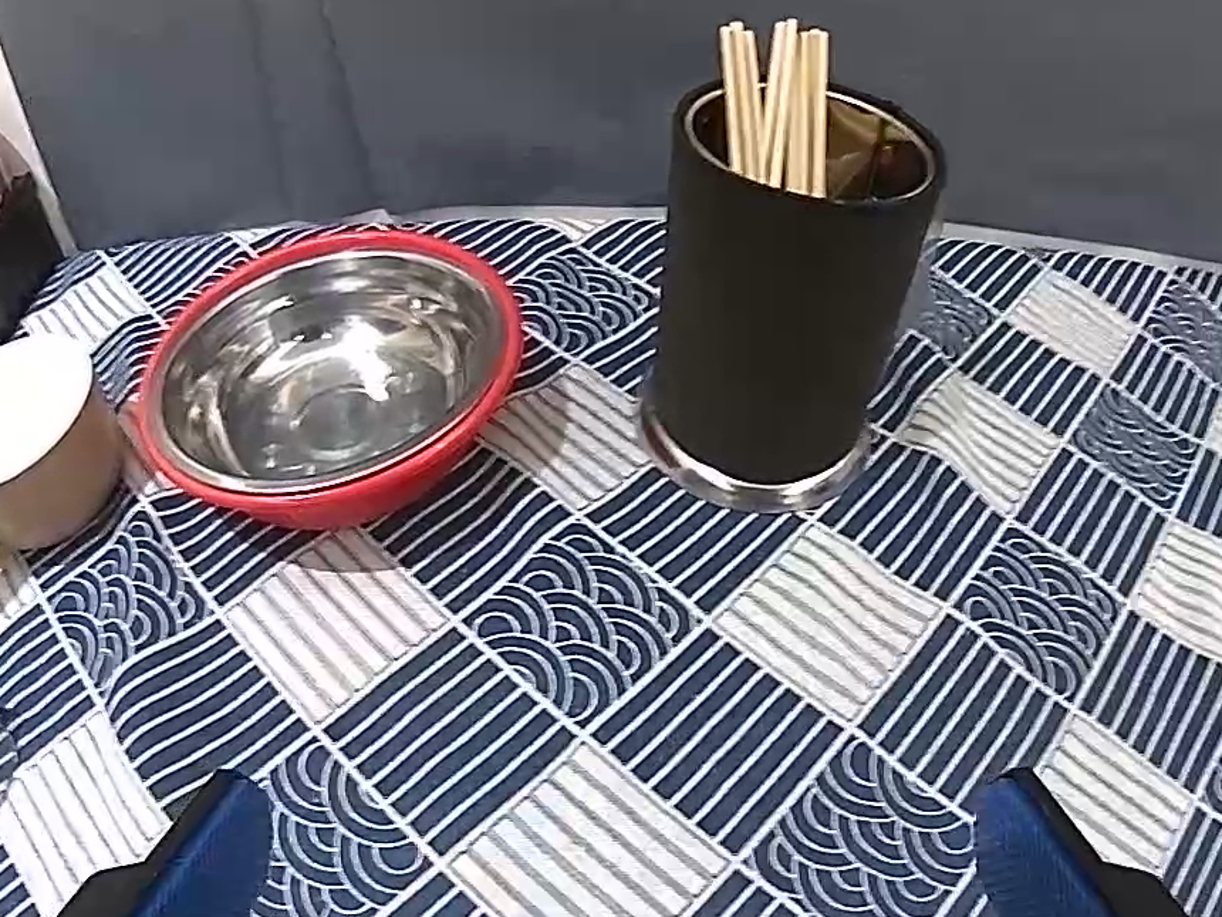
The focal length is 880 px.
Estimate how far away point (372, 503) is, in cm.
34.7
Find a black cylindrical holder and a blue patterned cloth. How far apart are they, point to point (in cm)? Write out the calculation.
Black cylindrical holder: at (786, 319), depth ~ 32.0 cm
Blue patterned cloth: at (765, 688), depth ~ 34.6 cm
Difference across the image ~ 14.4 cm
Depth difference = 34.6 - 32.0 = 2.6 cm
Straight-line distance = sqrt(difference across the image**2 + depth difference**2) = sqrt(14.4**2 + 2.6**2) = 14.6 cm
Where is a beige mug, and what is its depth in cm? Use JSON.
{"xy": [19, 447], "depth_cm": 32.5}
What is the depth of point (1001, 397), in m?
0.453
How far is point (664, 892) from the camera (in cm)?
29.5
